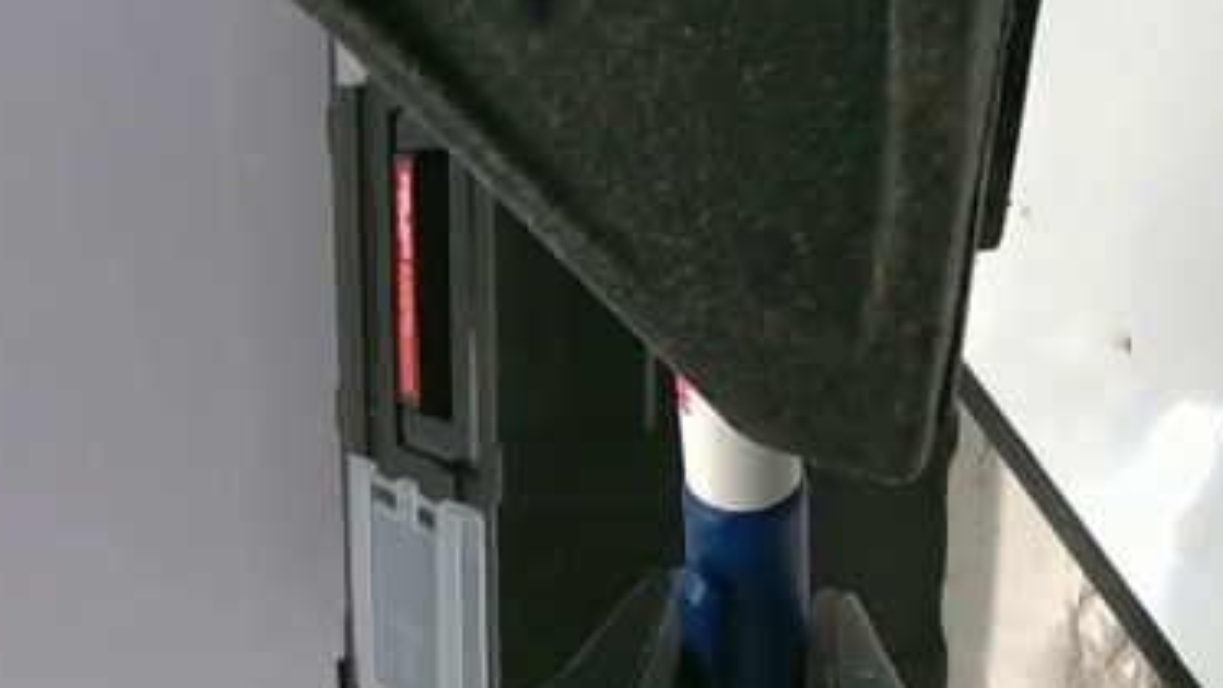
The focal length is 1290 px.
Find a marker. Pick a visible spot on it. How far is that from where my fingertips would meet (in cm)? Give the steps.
Where the fingertips would meet: pixel (743, 620), depth ≈ 14.9 cm
Marker: pixel (742, 591), depth ≈ 11.4 cm
Ahead = object depth - fingertip depth = 11.4 - 14.9 = -3.5 cm
Right of the fingertips ≈ 0.1 cm
Down from the fingertips ≈ -0.7 cm
Distance = √(ahead² + right² + down²) = √((-3.5)² + 0.1² + (-0.7)²) = 3.6 cm
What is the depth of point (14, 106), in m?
0.499
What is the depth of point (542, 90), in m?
0.070
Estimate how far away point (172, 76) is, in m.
0.529
